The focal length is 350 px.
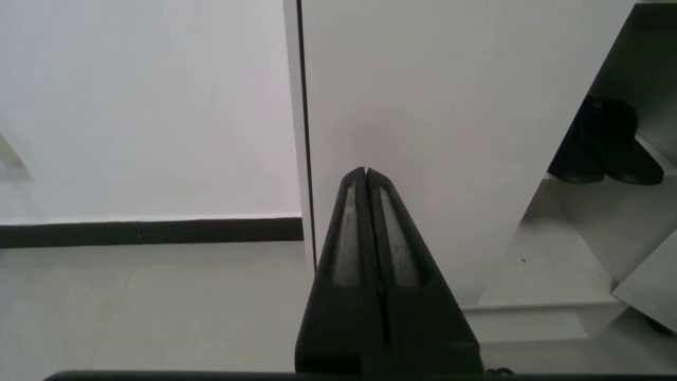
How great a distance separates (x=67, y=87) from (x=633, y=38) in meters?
0.881

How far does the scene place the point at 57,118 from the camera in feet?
1.904

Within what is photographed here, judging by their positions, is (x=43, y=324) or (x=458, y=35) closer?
(x=458, y=35)

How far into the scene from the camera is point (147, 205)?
716 mm

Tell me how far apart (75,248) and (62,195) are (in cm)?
15.5

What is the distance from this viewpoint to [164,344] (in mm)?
635

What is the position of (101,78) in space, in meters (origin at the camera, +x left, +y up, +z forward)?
(0.370, 0.185, 0.538)

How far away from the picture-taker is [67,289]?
0.712 metres

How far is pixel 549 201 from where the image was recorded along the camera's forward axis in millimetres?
692

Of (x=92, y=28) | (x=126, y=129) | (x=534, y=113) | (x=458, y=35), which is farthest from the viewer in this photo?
(x=126, y=129)

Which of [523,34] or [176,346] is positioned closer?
[523,34]

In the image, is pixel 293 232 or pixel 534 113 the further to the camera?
pixel 293 232

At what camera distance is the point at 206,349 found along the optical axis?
24.69 inches

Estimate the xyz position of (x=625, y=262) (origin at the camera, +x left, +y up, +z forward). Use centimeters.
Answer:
(-45.2, -10.4, 53.4)

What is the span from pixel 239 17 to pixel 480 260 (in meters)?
0.472

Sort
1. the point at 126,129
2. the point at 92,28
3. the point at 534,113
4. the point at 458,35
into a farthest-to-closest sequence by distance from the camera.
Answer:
the point at 126,129
the point at 92,28
the point at 534,113
the point at 458,35

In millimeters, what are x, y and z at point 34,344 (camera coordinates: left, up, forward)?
(561, -274, 637)

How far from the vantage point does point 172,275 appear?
2.395ft

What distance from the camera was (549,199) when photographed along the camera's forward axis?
0.697m

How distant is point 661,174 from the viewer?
1.393 ft

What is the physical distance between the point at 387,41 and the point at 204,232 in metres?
0.635

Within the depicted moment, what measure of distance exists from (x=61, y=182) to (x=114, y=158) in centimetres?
13.7

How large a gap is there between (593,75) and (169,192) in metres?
0.694
